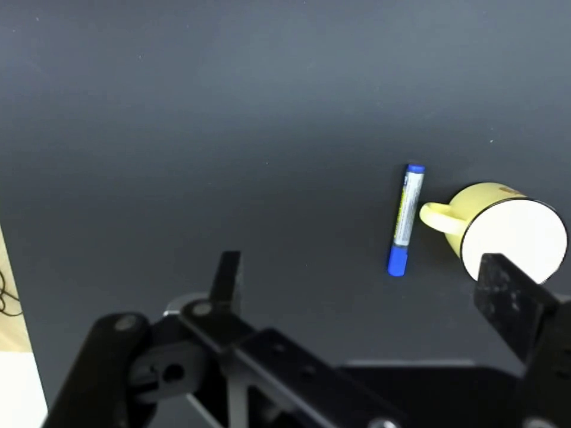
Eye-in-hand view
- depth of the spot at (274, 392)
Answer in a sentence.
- From the lens, the spot at (274, 392) is about 3.2 inches away.
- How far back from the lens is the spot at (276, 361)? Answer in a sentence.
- The distance from the camera to the spot at (276, 361) comes out to 3.4 inches.
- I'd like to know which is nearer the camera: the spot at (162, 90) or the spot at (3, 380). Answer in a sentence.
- Of the spot at (162, 90) and the spot at (3, 380), the lower depth value goes to the spot at (162, 90).
